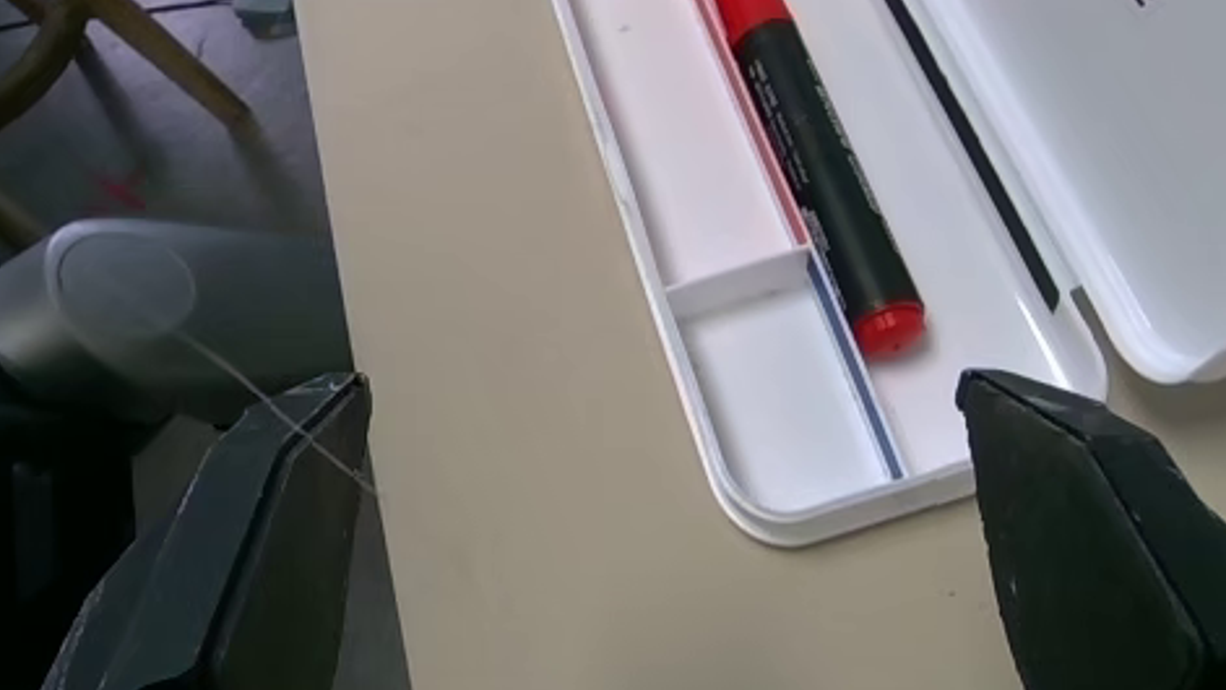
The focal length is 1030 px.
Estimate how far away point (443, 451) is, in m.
0.244
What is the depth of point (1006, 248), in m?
0.239
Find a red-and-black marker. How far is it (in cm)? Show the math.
Pixel: (831, 193)
Endpoints: (780, 167), (847, 138)
Span in pixels = sqrt((847 - 780)^2 + (167 - 138)^2) = 73 px
Actual span: about 1.7 cm
Distance = focal length * actual span / span in pixels = 1030 * 1.7 / 73 = 24.0 cm
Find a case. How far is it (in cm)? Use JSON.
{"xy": [1110, 1], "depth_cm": 21.0}
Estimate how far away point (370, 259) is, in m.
0.271
